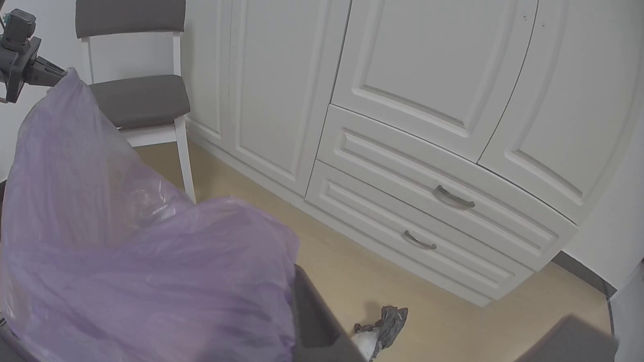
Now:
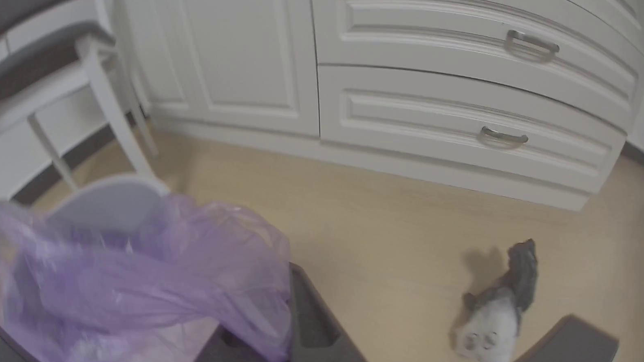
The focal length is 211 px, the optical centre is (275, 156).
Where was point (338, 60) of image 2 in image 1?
[328, 162]
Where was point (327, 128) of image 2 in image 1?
[310, 195]
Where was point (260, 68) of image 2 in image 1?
[280, 143]
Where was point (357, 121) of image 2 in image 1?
[330, 198]
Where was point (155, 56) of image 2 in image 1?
[207, 93]
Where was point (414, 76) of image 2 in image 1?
[370, 189]
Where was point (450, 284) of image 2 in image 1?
[349, 314]
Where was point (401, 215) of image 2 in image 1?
[337, 264]
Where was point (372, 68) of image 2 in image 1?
[347, 175]
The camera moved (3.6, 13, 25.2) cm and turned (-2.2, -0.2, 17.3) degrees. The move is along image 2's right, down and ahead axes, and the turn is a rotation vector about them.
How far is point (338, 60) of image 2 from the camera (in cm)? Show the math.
Match in image 1: (328, 162)
Lens distortion: too large to triangulate
Depth ≈ 38.1 cm
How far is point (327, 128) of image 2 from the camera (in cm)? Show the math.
Match in image 1: (310, 195)
Lens distortion: small
Corrected for the turn = (310, 195) rotated by (2.2, 0.2, -17.3) degrees = (319, 175)
Shift in y = 175 − 128 = 47 px
Pixels from centre = 175 − 156 = 19 px
Depth = (focal length × move down − pixels from centre × move ahead) ÷ shift = (211 × 13 − 19 × 25.2) ÷ 47 = (2743 − 478.8) ÷ 47 = 2264.2 ÷ 47 = 48.2 cm
